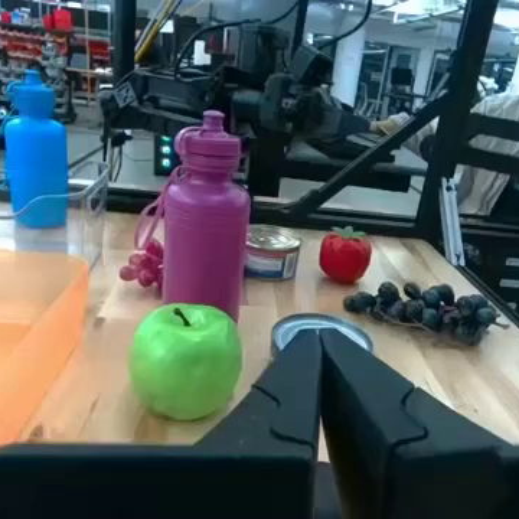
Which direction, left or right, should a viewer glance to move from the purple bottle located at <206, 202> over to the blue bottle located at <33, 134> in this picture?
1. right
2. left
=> 2.
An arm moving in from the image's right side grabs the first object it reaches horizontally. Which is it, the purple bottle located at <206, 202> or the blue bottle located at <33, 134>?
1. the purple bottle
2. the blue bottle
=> 1.
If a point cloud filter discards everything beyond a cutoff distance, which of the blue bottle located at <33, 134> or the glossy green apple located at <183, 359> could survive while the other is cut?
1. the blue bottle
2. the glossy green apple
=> 2.
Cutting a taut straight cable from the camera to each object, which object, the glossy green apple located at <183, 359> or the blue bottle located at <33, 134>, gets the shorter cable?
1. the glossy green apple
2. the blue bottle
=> 1.
